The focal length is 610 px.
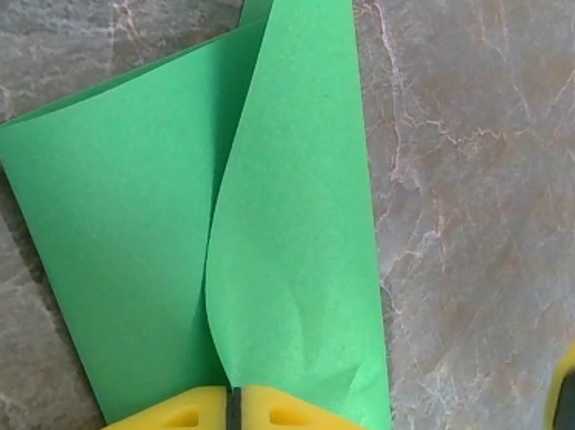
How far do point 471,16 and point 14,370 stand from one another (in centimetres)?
15.2

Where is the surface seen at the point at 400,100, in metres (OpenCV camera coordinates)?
(0.026, -0.027, 0.144)

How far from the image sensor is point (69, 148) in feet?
0.243

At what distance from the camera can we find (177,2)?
0.303ft

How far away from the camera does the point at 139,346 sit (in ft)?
0.275

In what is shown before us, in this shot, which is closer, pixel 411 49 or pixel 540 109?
pixel 411 49

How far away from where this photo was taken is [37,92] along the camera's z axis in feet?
0.246

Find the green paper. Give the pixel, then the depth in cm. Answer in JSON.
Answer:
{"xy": [203, 211], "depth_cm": 8.9}

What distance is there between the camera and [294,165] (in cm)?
9.5

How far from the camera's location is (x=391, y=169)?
0.141 m

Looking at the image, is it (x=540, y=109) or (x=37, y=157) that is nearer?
(x=37, y=157)

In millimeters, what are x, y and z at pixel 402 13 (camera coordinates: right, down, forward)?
(27, -48, 144)

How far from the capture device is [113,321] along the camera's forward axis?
0.081 m

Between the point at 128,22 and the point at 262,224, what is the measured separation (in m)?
0.036

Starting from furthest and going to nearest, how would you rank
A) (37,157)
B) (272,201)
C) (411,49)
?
(411,49), (272,201), (37,157)

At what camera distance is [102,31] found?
8.2 centimetres

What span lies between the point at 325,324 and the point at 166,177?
3.7 cm

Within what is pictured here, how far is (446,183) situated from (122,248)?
0.104 metres
